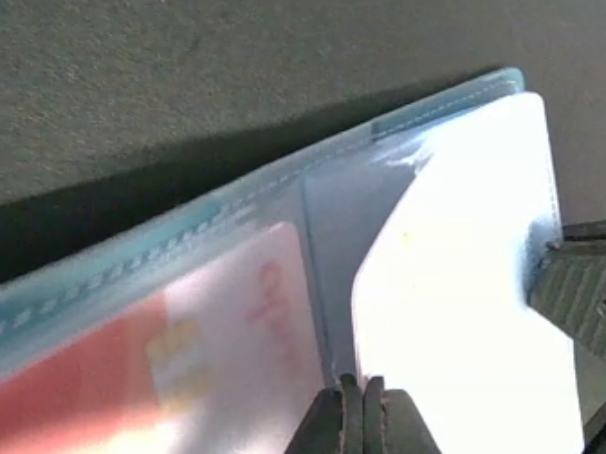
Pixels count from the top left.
Comparing how far the point at (442, 38) and the point at (235, 440) are from the camera, the nearer is the point at (235, 440).
The distance from the camera to the point at (603, 42) is 8 inches.
The actual distance between the point at (13, 161) and the point at (235, 440) is close to 2 inches.
